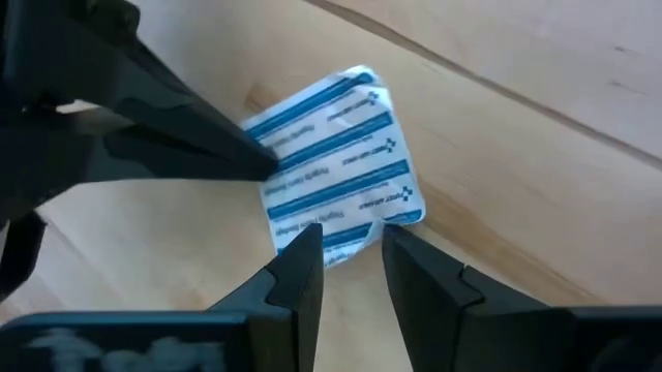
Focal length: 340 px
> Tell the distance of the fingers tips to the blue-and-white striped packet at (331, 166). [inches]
1.1 inches.
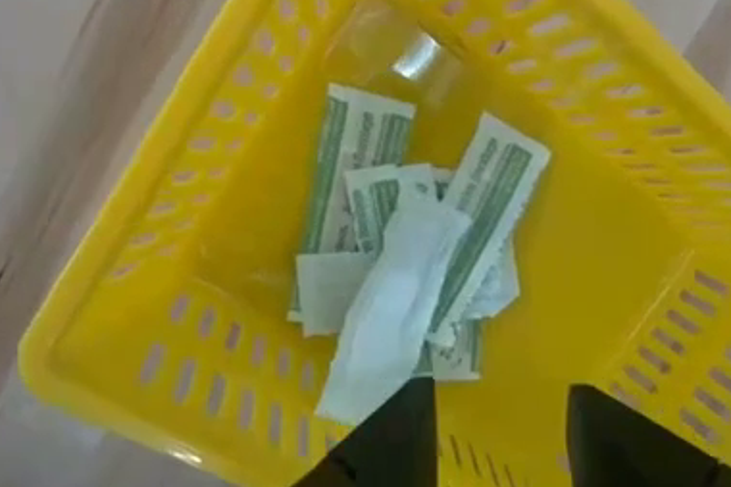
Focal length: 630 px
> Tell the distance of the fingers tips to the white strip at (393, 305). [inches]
2.2 inches.
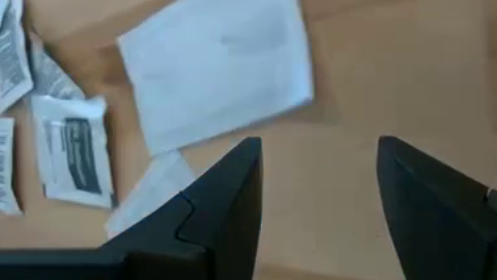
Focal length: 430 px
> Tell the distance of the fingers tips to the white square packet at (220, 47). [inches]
2.4 inches.
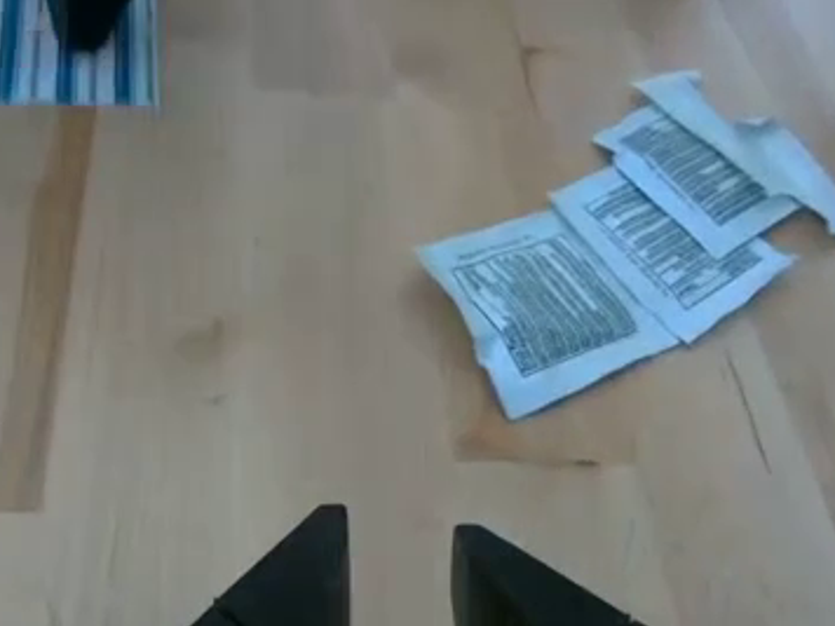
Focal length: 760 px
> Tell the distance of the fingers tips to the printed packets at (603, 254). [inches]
5.2 inches.
